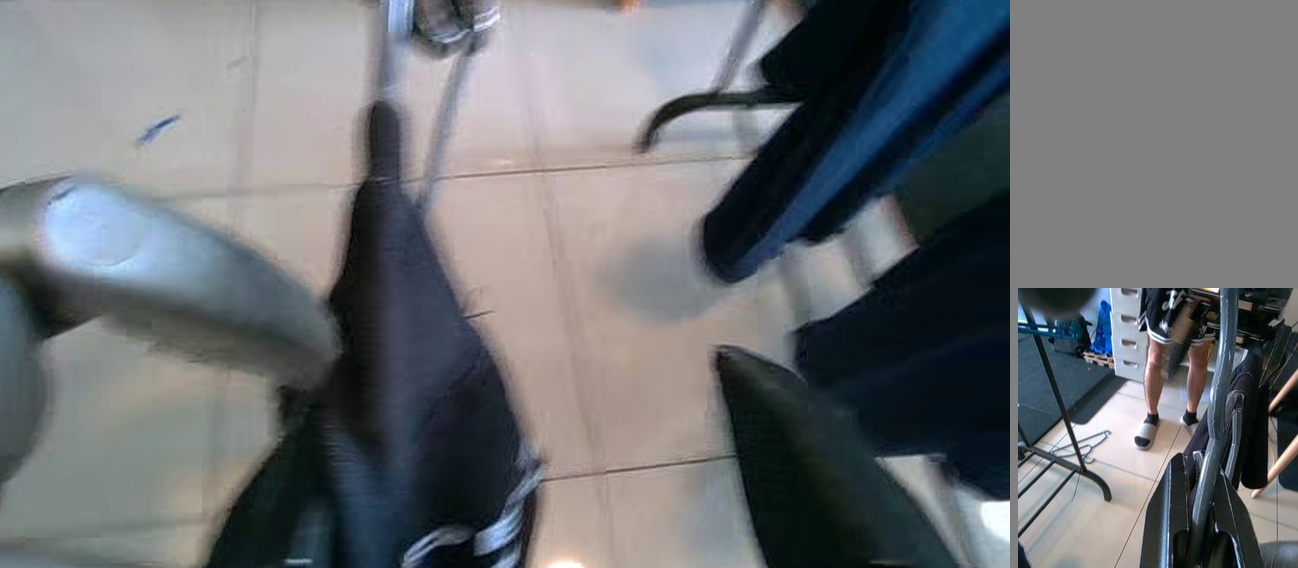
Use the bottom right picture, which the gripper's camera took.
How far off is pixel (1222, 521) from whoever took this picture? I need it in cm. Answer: Pixel (1222, 521) lies at roughly 6.6 cm from the camera.
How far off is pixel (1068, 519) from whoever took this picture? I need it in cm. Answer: Pixel (1068, 519) lies at roughly 94.3 cm from the camera.
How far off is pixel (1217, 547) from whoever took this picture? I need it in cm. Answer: Pixel (1217, 547) lies at roughly 6.4 cm from the camera.
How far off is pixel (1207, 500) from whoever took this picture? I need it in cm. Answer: Pixel (1207, 500) lies at roughly 6.9 cm from the camera.
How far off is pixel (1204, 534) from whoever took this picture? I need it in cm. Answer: Pixel (1204, 534) lies at roughly 6.7 cm from the camera.
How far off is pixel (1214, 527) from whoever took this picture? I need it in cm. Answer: Pixel (1214, 527) lies at roughly 6.6 cm from the camera.
